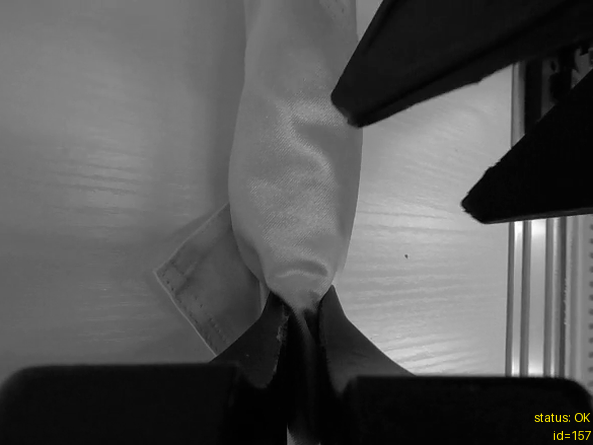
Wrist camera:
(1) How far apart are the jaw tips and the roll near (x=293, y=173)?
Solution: approximately 48 mm
